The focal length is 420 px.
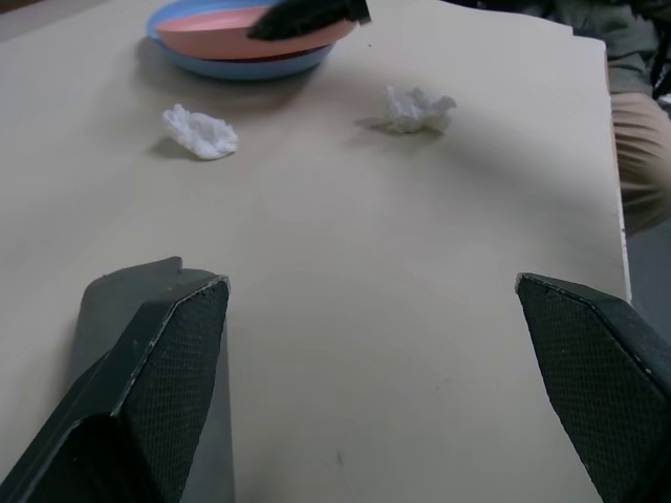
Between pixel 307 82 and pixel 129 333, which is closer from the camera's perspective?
pixel 129 333

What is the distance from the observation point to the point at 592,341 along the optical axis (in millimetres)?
71

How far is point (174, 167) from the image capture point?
29.5 centimetres

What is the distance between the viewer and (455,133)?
340 millimetres

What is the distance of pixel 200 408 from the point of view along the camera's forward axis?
3.19 inches

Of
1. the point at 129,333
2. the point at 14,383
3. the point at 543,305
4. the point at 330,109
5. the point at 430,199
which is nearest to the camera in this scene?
the point at 129,333

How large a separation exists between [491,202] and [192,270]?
0.646ft

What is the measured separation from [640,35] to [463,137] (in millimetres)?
823

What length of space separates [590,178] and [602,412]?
293 mm

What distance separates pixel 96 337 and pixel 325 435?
10.1 centimetres

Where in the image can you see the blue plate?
[225,64]

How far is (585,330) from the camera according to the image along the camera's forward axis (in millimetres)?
74

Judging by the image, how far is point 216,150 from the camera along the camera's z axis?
30.2cm

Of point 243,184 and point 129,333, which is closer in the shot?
point 129,333

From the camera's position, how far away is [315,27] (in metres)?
0.33

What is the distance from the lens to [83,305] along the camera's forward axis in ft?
0.59

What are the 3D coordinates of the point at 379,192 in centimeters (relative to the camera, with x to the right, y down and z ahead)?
(2.9, -4.1, 28.2)

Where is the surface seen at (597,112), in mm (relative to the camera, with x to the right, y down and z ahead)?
(246, -132, 384)
